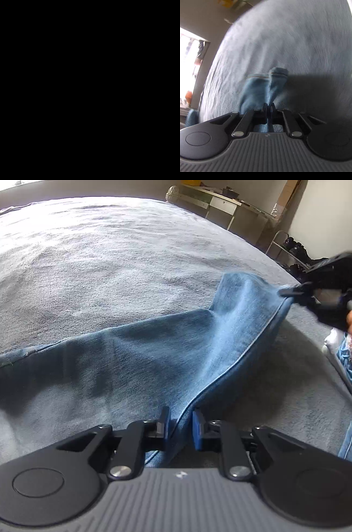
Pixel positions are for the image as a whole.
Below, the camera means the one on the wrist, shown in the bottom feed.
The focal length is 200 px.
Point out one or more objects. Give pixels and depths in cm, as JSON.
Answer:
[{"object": "grey bed cover", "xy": [92, 261], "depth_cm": 31.2}, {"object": "white desk", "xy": [219, 204], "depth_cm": 129.3}]

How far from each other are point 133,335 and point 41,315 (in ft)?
0.41

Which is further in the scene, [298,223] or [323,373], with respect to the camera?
[298,223]

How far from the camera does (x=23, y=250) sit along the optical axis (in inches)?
11.78

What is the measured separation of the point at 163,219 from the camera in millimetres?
638

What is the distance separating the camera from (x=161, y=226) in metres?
0.55

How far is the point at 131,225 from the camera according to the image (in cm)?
50.0

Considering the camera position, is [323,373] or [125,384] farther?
[323,373]

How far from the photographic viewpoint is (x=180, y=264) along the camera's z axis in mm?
385

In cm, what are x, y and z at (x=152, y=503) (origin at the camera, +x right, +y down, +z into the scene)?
(-0.7, 4.0, 4.5)

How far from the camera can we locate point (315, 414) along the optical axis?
0.23 metres

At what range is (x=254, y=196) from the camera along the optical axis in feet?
4.51

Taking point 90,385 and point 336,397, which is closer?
point 90,385

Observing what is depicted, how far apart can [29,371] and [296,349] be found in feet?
1.26

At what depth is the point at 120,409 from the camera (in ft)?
0.54

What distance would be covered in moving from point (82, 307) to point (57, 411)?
0.14m

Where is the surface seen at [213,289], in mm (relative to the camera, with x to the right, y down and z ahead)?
(67, -121, 351)

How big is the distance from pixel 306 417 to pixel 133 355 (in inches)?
9.05
